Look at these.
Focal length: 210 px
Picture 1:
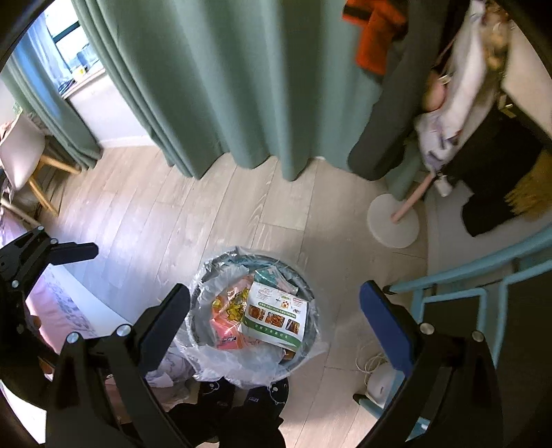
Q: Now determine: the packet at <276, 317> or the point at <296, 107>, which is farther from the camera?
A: The point at <296, 107> is further.
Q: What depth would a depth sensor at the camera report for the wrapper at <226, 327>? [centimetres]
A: Its depth is about 33.7 cm.
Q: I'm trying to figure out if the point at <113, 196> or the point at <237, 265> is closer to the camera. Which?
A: Should be the point at <237, 265>.
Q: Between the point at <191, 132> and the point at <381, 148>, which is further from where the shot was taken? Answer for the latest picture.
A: the point at <191, 132>
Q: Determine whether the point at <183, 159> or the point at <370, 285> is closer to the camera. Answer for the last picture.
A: The point at <370, 285> is closer.
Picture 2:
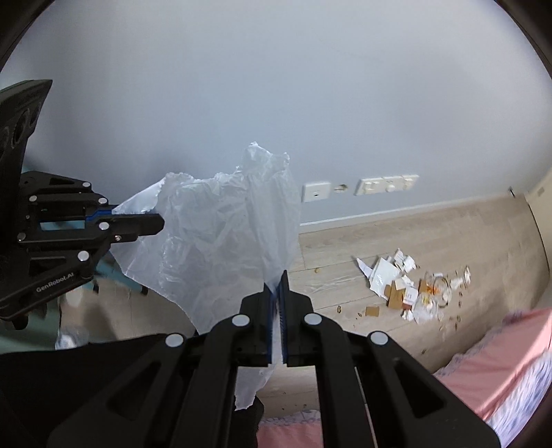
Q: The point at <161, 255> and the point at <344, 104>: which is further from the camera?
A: The point at <344, 104> is more distant.
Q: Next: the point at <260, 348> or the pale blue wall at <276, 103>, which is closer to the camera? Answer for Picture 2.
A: The point at <260, 348> is the nearer one.
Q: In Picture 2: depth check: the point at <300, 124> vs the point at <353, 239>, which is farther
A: That would be the point at <353, 239>.
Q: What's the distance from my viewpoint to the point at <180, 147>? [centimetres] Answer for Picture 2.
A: It's 40.1 cm away.
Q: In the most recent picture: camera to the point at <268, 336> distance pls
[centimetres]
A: Somewhere near 7.1 cm.
